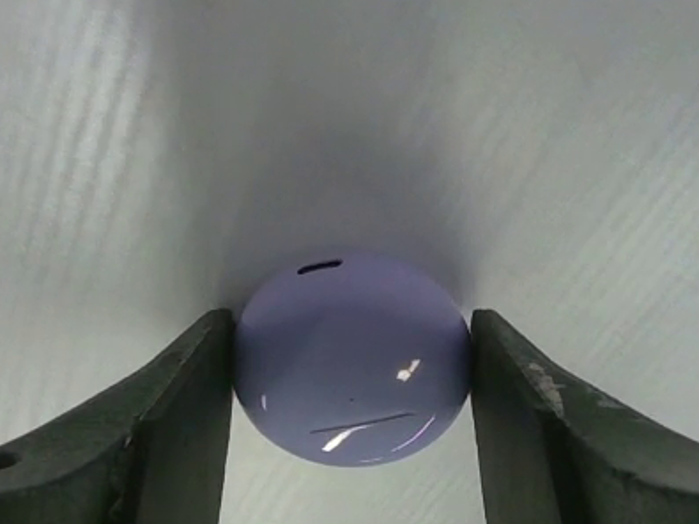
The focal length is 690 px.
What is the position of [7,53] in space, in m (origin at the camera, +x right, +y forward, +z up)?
(-0.058, 0.116, 0.035)

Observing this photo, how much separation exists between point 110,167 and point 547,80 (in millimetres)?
83

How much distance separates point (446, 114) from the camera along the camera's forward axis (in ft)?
0.421

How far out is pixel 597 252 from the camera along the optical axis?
0.486ft

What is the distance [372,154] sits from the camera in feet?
0.433

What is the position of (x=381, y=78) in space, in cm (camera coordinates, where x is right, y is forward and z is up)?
(0.6, 12.4, 3.3)

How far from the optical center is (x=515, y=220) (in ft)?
0.467

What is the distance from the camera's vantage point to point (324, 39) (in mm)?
119

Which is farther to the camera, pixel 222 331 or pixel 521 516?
pixel 222 331

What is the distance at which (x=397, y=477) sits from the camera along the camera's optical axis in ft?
0.597

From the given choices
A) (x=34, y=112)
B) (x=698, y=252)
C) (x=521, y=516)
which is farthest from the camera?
(x=698, y=252)

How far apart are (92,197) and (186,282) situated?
26mm

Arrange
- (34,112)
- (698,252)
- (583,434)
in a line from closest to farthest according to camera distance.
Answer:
(583,434) < (34,112) < (698,252)

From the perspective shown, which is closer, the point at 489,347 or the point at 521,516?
the point at 521,516

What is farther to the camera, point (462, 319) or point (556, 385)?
point (462, 319)

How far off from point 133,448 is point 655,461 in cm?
5.8

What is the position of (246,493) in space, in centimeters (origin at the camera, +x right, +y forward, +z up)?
(-2.6, 18.1, -5.9)

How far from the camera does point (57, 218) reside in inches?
5.28

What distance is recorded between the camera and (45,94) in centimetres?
12.1

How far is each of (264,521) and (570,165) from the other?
0.122m

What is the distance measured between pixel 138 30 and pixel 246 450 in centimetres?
10.3

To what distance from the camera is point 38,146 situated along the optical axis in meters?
0.126

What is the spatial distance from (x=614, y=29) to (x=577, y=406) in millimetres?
71
